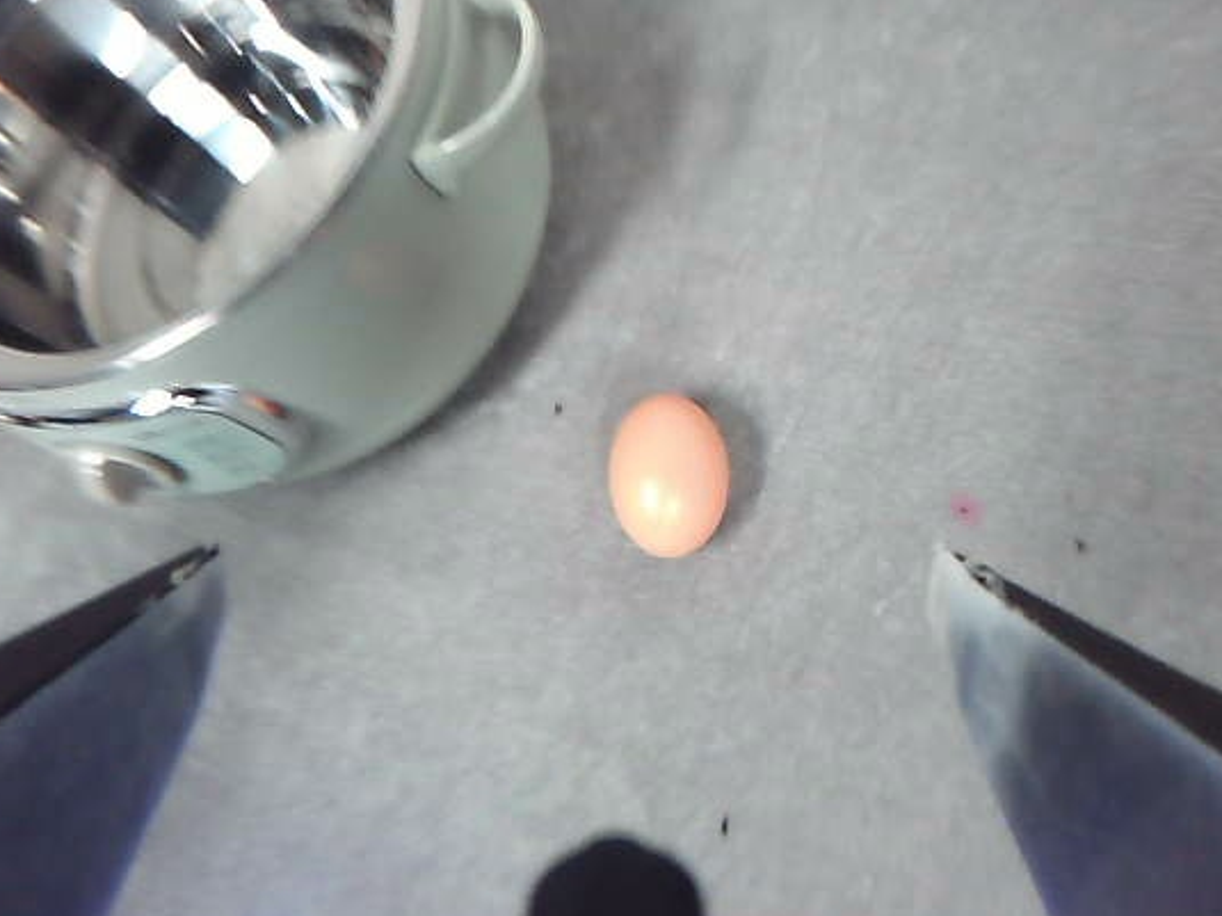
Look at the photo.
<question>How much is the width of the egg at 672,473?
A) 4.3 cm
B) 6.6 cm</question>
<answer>A)</answer>
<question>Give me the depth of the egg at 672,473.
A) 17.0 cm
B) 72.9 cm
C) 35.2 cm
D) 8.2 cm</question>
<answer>C)</answer>
